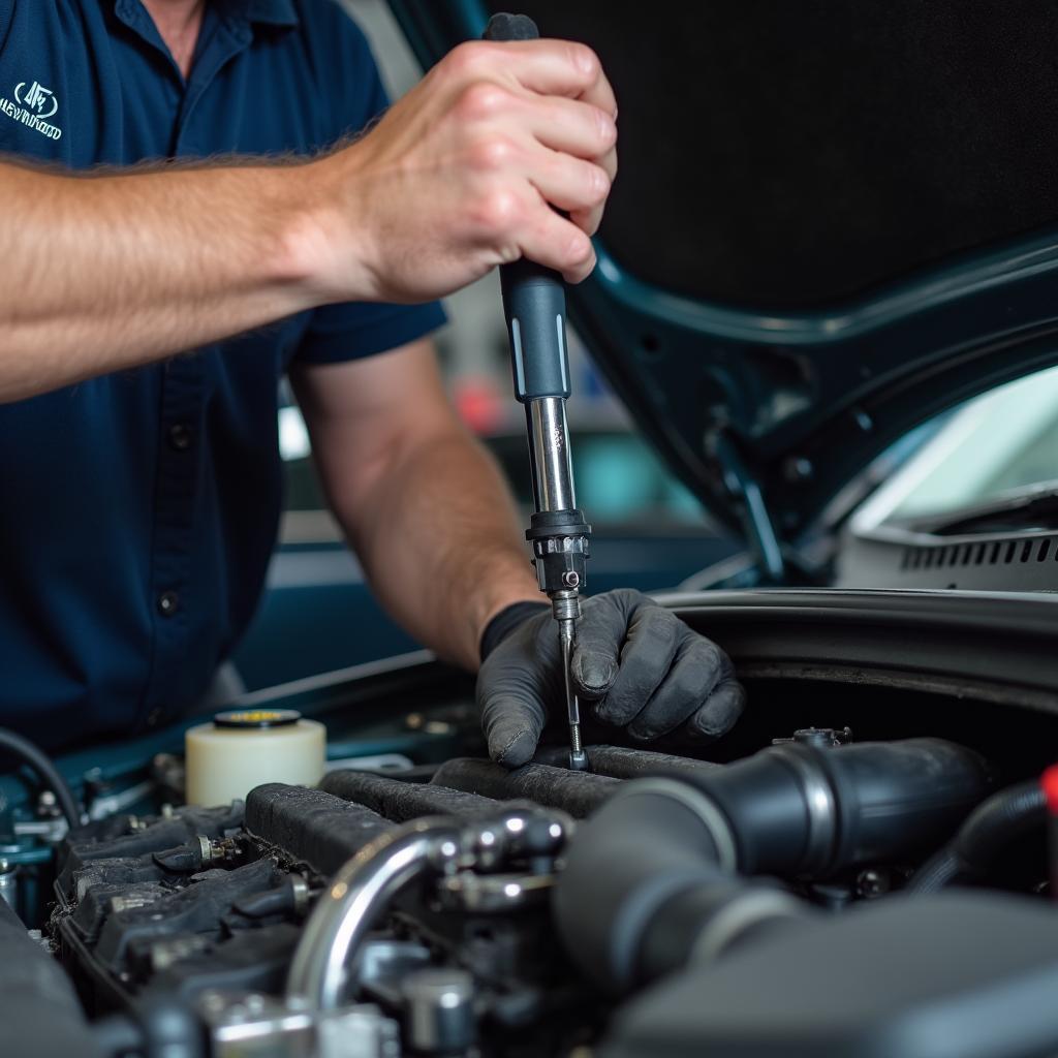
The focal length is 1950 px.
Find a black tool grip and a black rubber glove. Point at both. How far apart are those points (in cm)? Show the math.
Black tool grip: pixel (531, 287), depth ≈ 134.2 cm
Black rubber glove: pixel (607, 675), depth ≈ 130.7 cm
Gap across the image ≈ 26.9 cm
Depth gap = 134.2 - 130.7 = 3.5 cm
Distance = sqrt(gap across the image^2 + depth gap^2) = sqrt(26.9^2 + 3.5^2) = 27.1 cm
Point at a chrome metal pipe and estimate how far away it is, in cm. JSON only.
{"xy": [386, 882], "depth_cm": 100.9}
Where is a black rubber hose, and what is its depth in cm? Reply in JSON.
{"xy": [744, 831], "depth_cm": 102.0}
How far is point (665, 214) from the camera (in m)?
1.80
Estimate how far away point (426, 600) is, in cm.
181.4
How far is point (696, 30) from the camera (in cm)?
163.0
